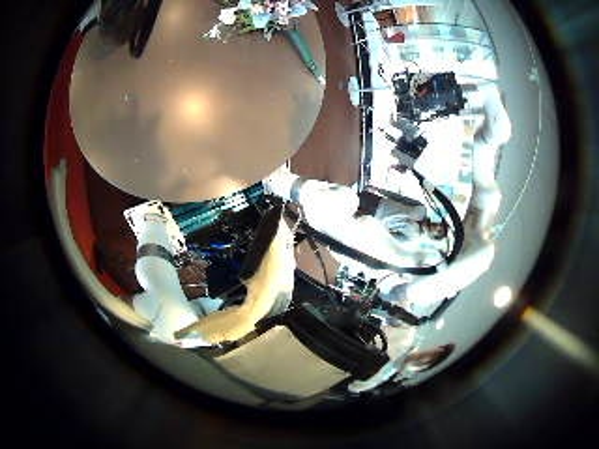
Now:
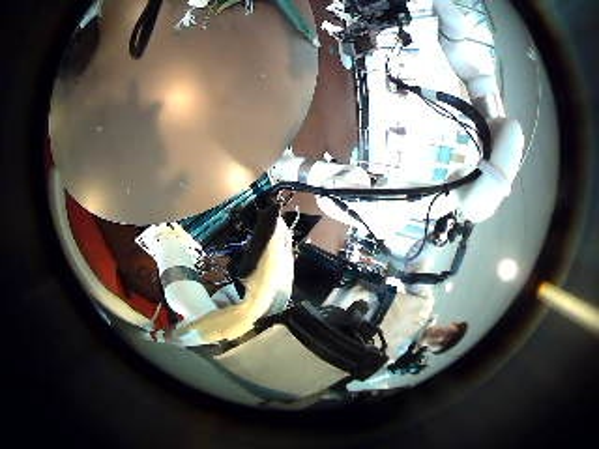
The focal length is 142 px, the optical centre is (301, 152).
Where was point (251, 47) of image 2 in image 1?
[264, 71]
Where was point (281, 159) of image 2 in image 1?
[278, 173]
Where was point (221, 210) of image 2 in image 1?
[211, 210]
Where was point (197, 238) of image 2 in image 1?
[182, 231]
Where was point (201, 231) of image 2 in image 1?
[187, 225]
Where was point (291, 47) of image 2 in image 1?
[298, 78]
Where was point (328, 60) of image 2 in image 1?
[335, 94]
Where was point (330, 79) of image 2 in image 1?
[335, 111]
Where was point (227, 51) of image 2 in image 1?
[244, 70]
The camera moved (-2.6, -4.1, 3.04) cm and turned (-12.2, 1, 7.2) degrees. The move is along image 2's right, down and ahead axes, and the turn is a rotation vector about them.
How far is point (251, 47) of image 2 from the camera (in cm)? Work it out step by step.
Match in image 1: (264, 71)
Lens distortion: too large to triangulate
Depth by eye ≈ 29.0 cm
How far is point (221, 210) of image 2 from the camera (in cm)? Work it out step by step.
Match in image 1: (211, 210)
Lens distortion: too large to triangulate
Depth by eye ≈ 36.9 cm
